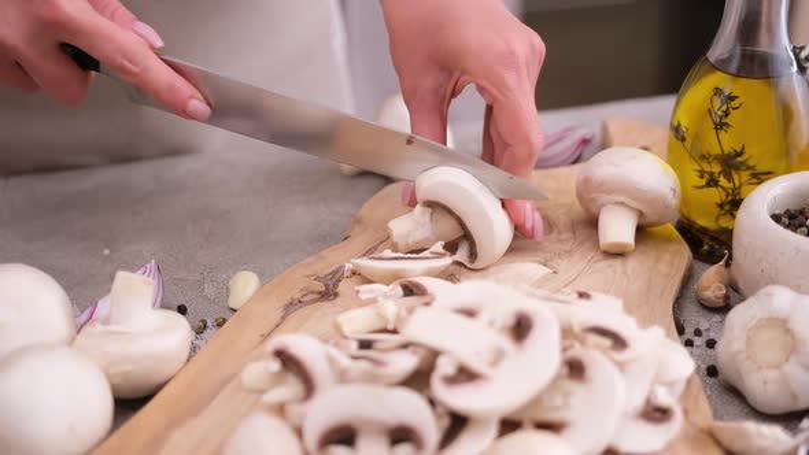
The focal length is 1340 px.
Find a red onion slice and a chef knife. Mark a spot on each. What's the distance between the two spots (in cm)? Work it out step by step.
Red onion slice: pixel (104, 302), depth: about 57.7 cm
Chef knife: pixel (317, 130), depth: about 59.5 cm
Difference in the image plane: about 11.8 cm
Depth difference = 59.5 - 57.7 = 1.8 cm
Distance = sqrt(difference in the image plane^2 + depth difference^2) = sqrt(11.8^2 + 1.8^2) = 11.9 cm
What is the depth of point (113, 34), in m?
0.559
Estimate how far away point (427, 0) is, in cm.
61.9
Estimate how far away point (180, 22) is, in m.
0.702
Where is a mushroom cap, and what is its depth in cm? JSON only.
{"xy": [137, 351], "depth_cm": 52.7}
